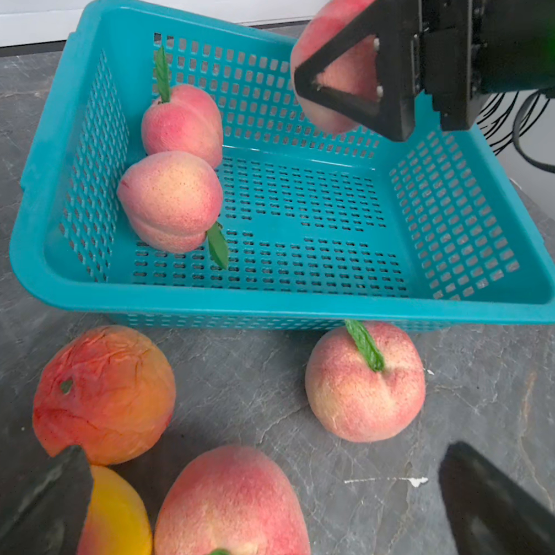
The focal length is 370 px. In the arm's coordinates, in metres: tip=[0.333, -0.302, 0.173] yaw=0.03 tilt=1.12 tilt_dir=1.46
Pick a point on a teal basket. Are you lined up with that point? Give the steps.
Teal basket: pixel (288, 311)
Where the gripper would land if lowered vertically: (204, 496)
Error right in the image ≈ 0.031 m
Error up in the image ≈ 0.074 m
Image right, in the arm's axes = (cos(yaw), sin(yaw)) = (cos(0.03), sin(0.03)) = (1.000, 0.030)
Image up, in the arm's axes = (-sin(yaw), cos(yaw)) = (-0.030, 1.000)
Move = error right · image right + error up · image up = 0.031 · (1.000, 0.030) + 0.074 · (-0.030, 1.000) = (0.029, 0.075) m
Target = tip + move = (0.333, -0.302) + (0.029, 0.075) = (0.362, -0.227) m
Distance to move = √(0.029² + 0.075²) = 0.080 m
Lined up (within 0.02 m)? 0.080 ≥ 0.02, so no
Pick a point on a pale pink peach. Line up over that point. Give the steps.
Pale pink peach: pixel (233, 511)
Where the gripper would land if lowered vertically: (204, 496)
Error right in the image ≈ 0.014 m
Error up in the image ≈ -0.006 m
Image right, in the arm's axes = (cos(yaw), sin(yaw)) = (cos(0.03), sin(0.03)) = (1.000, 0.030)
Image up, in the arm's axes = (-sin(yaw), cos(yaw)) = (-0.030, 1.000)
Move = error right · image right + error up · image up = 0.014 · (1.000, 0.030) + (-0.006) · (-0.030, 1.000) = (0.014, -0.006) m
Target = tip + move = (0.333, -0.302) + (0.014, -0.006) = (0.347, -0.308) m
Distance to move = √(0.014² + (-0.006)²) = 0.015 m
Lined up to begin with (within 0.02 m)? 0.015 < 0.02, so yes
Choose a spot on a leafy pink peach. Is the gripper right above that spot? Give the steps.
Leafy pink peach: pixel (366, 382)
Where the gripper would land if lowered vertically: (204, 496)
Error right in the image ≈ 0.095 m
Error up in the image ≈ 0.057 m
Image right, in the arm's axes = (cos(yaw), sin(yaw)) = (cos(0.03), sin(0.03)) = (1.000, 0.030)
Image up, in the arm's axes = (-sin(yaw), cos(yaw)) = (-0.030, 1.000)
Move = error right · image right + error up · image up = 0.095 · (1.000, 0.030) + 0.057 · (-0.030, 1.000) = (0.093, 0.060) m
Target = tip + move = (0.333, -0.302) + (0.093, 0.060) = (0.426, -0.242) m
Distance to move = √(0.093² + 0.060²) = 0.111 m
Lined up (within 0.02 m)? 0.111 ≥ 0.02, so no
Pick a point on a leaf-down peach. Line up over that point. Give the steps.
Leaf-down peach: pixel (171, 199)
Where the gripper would land if lowered vertically: (204, 496)
Error right in the image ≈ -0.039 m
Error up in the image ≈ 0.162 m
Image right, in the arm's axes = (cos(yaw), sin(yaw)) = (cos(0.03), sin(0.03)) = (1.000, 0.030)
Image up, in the arm's axes = (-sin(yaw), cos(yaw)) = (-0.030, 1.000)
Move = error right · image right + error up · image up = -0.039 · (1.000, 0.030) + 0.162 · (-0.030, 1.000) = (-0.044, 0.161) m
Target = tip + move = (0.333, -0.302) + (-0.044, 0.161) = (0.289, -0.141) m
Distance to move = √((-0.044)² + 0.161²) = 0.167 m
Lined up to begin with (within 0.02 m)? 0.167 ≥ 0.02, so no
